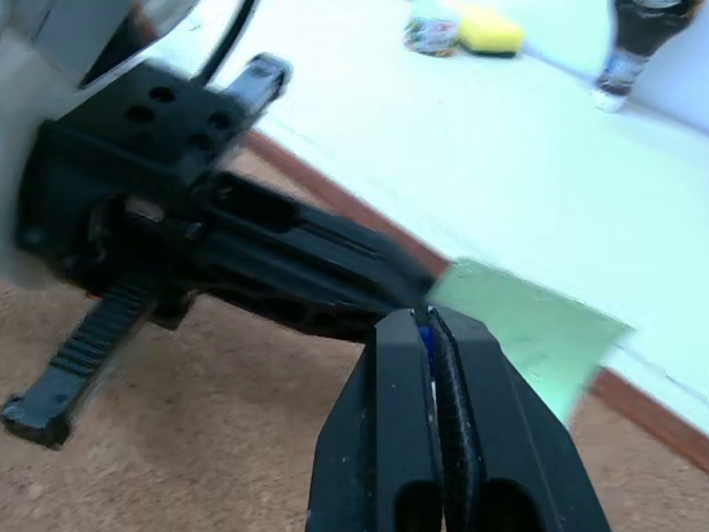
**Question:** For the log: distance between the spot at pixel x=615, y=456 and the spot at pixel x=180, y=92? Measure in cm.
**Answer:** 19.7 centimeters

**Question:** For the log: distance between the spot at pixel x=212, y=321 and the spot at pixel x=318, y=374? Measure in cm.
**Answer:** 5.0 centimeters

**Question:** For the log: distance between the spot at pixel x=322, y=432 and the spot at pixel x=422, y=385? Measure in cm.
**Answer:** 1.5 centimeters

